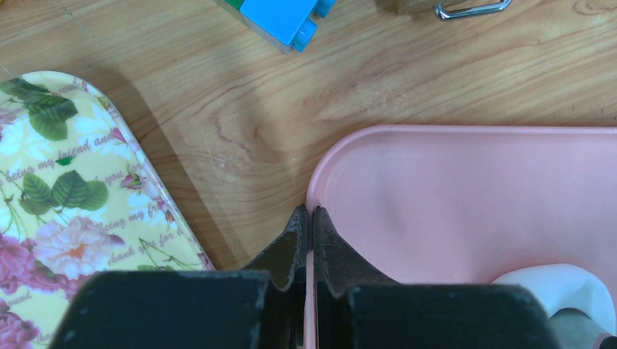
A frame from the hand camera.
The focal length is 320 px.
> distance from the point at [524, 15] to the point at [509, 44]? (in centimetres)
The segment joining the point at [524, 15] and the point at [509, 44] has a length of 1.3 centimetres.
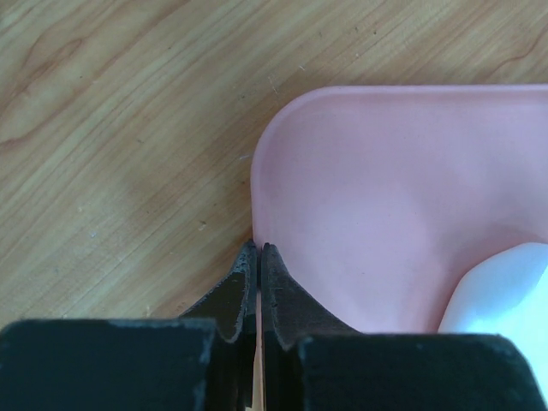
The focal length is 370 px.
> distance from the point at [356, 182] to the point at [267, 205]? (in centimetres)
The segment joining the point at [356, 182] and the point at [267, 205] has a length of 4.0 centimetres.
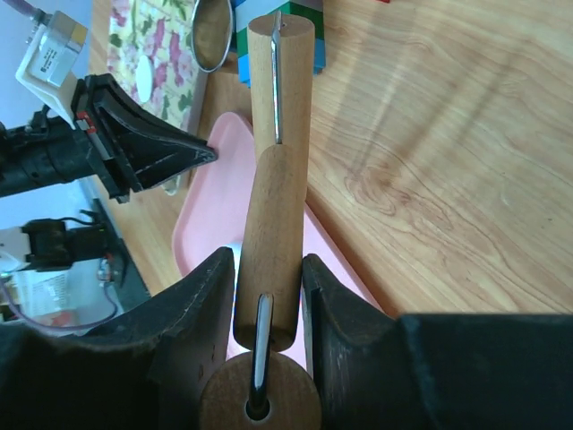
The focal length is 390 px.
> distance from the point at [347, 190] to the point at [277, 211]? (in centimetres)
The segment joining the point at [347, 190] and the point at [277, 211] has a length of 13.7 centimetres.
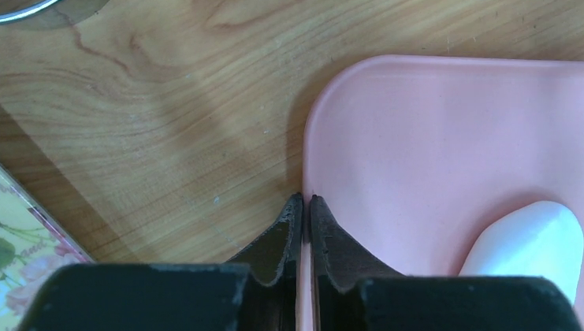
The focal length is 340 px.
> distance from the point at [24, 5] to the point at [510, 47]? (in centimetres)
The segment joining the point at [24, 5] and the point at [510, 47] has a length of 19.3 centimetres.
